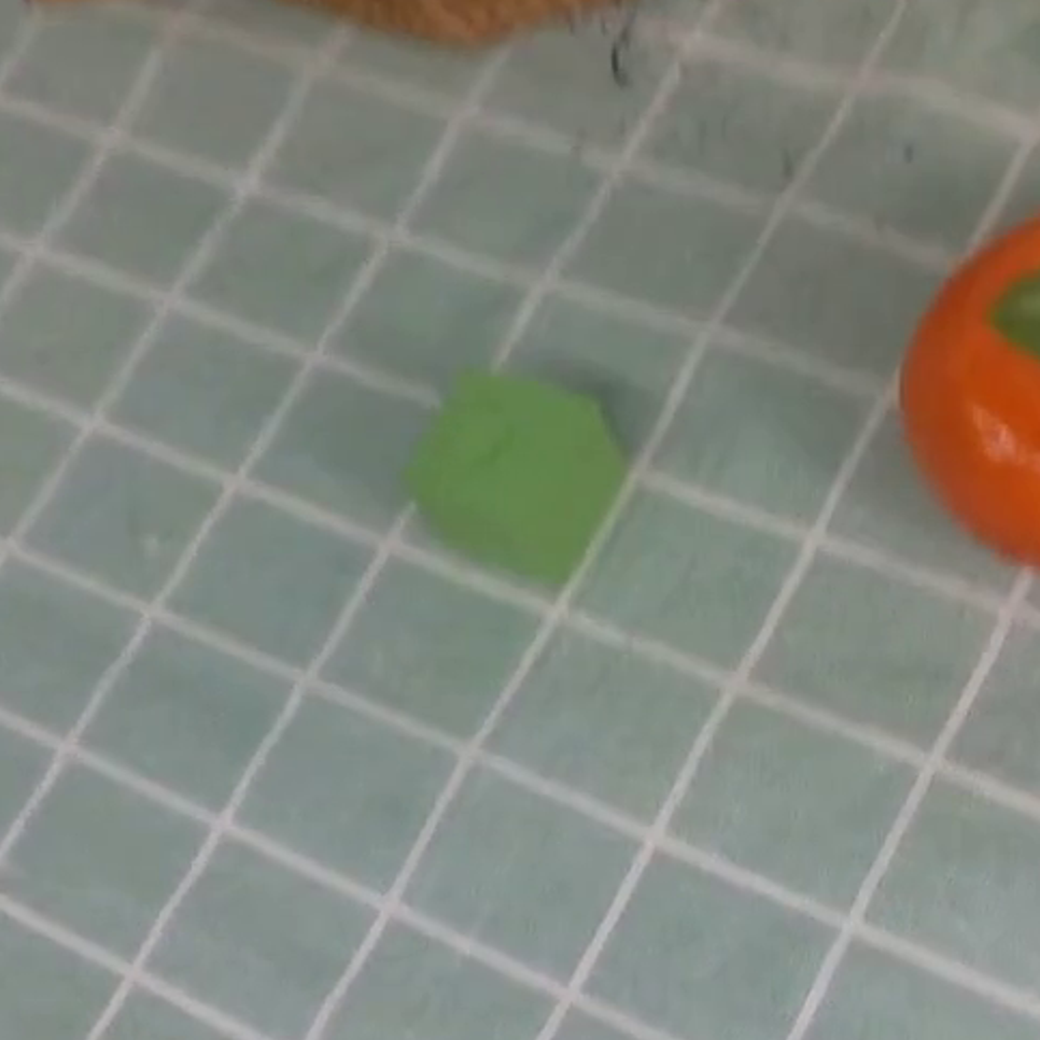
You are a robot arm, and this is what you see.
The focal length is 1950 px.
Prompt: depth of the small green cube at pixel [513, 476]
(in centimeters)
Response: ~43.6cm

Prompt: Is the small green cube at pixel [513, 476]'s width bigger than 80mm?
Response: Nope

